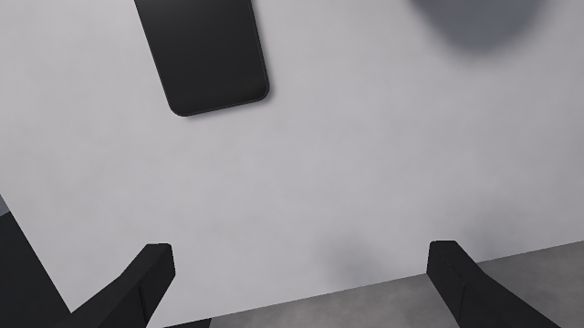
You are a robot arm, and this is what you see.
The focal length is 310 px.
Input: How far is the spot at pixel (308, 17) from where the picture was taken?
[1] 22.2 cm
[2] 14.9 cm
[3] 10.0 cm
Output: 1
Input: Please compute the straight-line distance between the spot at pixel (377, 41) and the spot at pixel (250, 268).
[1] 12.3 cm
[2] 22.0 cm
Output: 2
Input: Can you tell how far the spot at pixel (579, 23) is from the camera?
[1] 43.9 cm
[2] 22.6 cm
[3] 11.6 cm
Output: 2
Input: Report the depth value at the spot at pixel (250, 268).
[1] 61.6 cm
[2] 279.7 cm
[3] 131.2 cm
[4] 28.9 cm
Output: 4
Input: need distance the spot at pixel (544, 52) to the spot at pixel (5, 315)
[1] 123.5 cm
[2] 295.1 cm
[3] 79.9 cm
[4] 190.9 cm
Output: 4
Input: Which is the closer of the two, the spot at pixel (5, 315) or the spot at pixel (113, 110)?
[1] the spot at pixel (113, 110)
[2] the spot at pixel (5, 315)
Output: 1
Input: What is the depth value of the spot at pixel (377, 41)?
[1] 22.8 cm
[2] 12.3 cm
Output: 1
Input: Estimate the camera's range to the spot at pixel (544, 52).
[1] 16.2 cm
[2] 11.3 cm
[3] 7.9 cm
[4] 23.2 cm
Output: 4
